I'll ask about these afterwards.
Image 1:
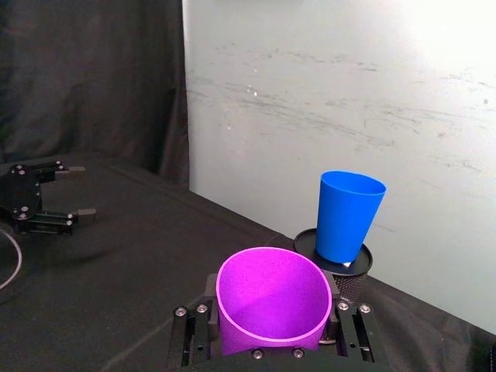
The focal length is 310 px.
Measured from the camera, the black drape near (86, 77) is 73.8 cm away.
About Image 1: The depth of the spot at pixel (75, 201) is 56.3 cm.
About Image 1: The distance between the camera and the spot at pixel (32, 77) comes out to 67.0 cm.
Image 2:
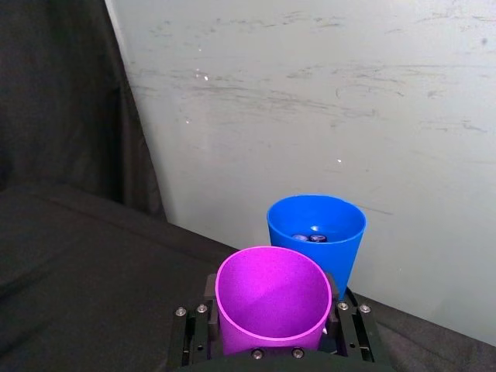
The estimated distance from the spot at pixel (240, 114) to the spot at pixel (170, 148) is 29.0 cm.
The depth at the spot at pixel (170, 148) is 87.8 cm.
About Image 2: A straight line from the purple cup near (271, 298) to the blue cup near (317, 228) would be 8.1 cm long.
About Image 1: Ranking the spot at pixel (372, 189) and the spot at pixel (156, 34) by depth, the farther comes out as the spot at pixel (156, 34).
